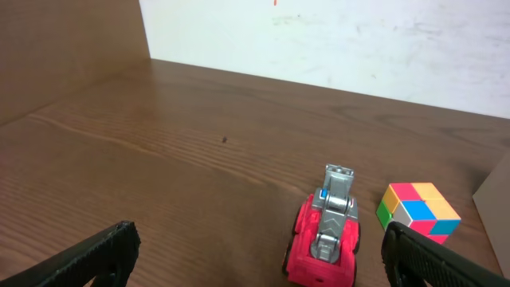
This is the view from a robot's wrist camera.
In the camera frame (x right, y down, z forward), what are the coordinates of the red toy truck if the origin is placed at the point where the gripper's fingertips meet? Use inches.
(2.1, 2.4, 4.6)
